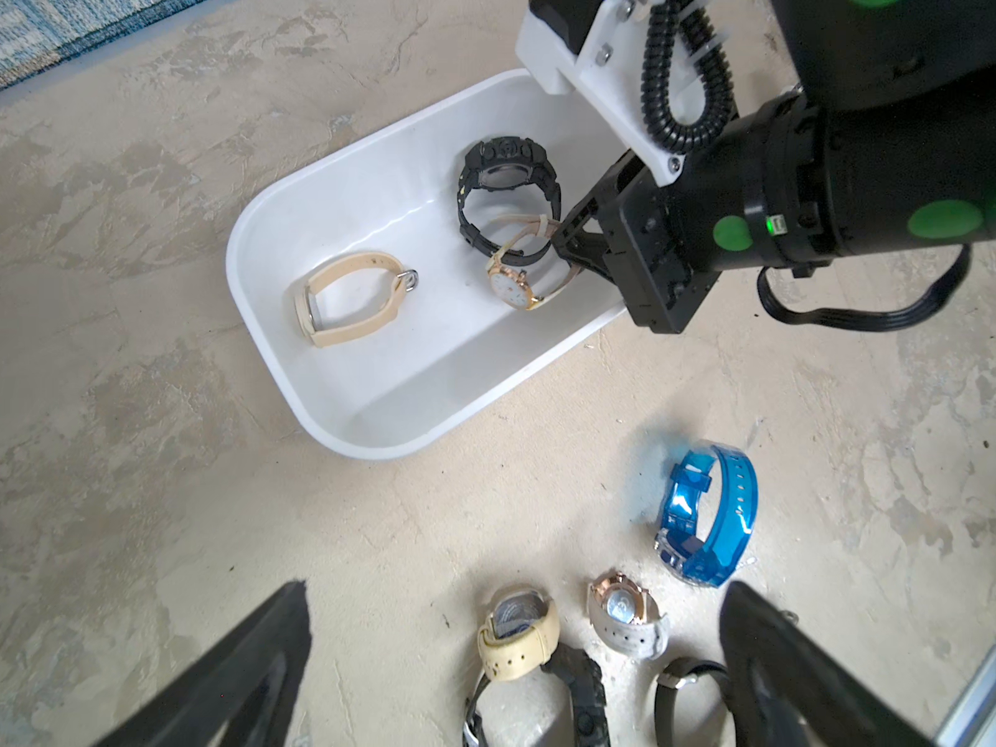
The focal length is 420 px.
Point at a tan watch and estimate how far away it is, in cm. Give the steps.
Location: (369, 260)
Edge pixels: (301, 327), (403, 267)
Size in the image = sqrt((403 - 301)^2 + (327 - 267)^2) = 118 px
True size ≈ 7.7 cm
Depth = focal length * true size / size in the image = 420 * 7.7 / 118 = 27.4 cm
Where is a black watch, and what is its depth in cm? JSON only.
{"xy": [506, 164], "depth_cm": 28.5}
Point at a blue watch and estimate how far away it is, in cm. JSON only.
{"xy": [701, 561], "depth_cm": 22.4}
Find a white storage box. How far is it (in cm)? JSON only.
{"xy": [377, 393], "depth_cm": 27.2}
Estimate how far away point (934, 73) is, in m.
0.10
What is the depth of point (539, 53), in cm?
16.1
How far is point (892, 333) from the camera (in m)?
0.32
